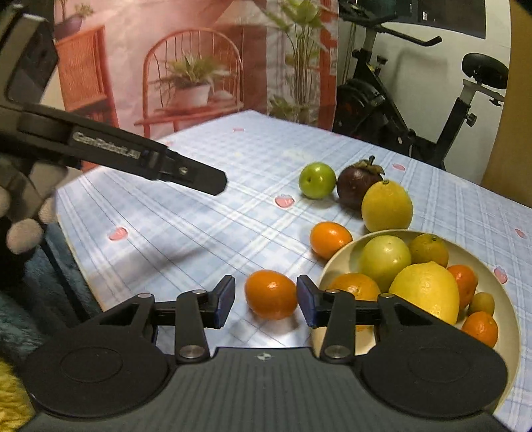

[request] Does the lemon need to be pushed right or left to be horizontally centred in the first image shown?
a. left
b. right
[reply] a
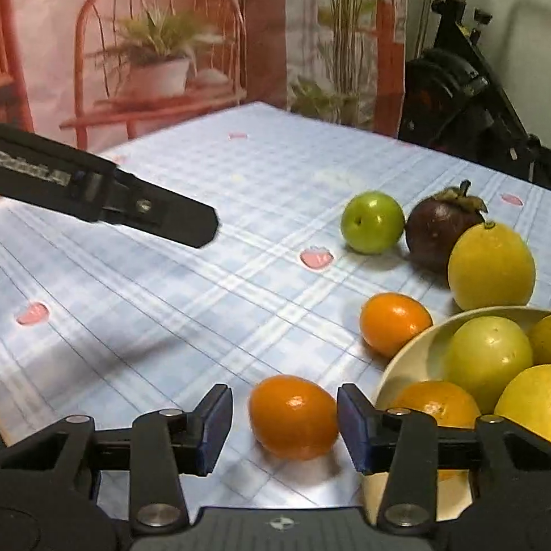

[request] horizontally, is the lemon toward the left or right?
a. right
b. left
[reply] a
